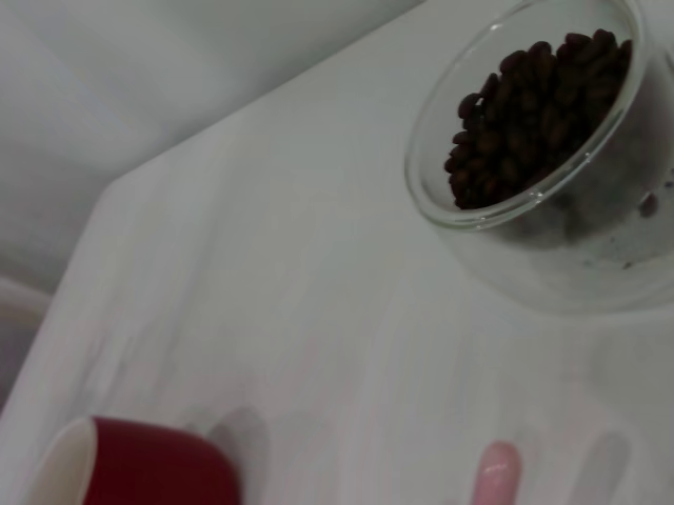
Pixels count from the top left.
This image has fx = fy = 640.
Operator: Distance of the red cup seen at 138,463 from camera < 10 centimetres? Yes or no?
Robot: No.
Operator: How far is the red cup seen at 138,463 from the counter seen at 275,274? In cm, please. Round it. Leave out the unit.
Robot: 14
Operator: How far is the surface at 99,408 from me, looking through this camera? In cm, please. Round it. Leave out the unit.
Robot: 53
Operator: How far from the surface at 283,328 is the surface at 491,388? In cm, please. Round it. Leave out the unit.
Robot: 16
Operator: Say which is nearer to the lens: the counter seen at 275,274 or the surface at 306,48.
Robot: counter seen at 275,274
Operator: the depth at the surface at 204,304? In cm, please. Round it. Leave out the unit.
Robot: 46
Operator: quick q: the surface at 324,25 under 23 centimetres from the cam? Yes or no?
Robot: No.
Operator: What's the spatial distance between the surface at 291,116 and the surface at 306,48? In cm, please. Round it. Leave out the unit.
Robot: 6
